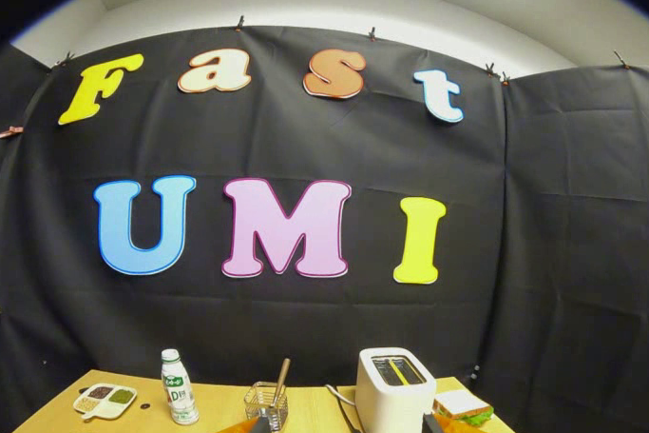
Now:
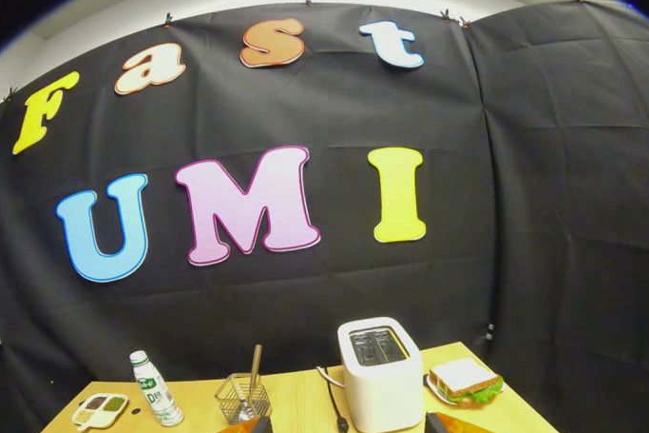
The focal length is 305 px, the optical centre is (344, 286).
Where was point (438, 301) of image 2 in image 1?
[436, 340]
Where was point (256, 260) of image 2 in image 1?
[285, 281]
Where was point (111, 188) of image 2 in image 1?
[157, 185]
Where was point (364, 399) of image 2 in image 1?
[383, 413]
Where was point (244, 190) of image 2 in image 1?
[287, 214]
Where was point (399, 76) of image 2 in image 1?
[439, 129]
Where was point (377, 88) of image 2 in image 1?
[419, 137]
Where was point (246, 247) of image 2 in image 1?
[279, 268]
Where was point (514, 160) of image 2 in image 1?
[524, 221]
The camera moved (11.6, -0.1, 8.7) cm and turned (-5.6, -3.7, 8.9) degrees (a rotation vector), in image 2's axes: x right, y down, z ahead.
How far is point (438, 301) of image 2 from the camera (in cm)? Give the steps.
In image 1: (436, 340)
Lens distortion: too large to triangulate
Depth by eye ≈ 95.2 cm
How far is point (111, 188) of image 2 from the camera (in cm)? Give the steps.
In image 1: (157, 185)
Lens distortion: too large to triangulate
Depth by eye ≈ 64.6 cm
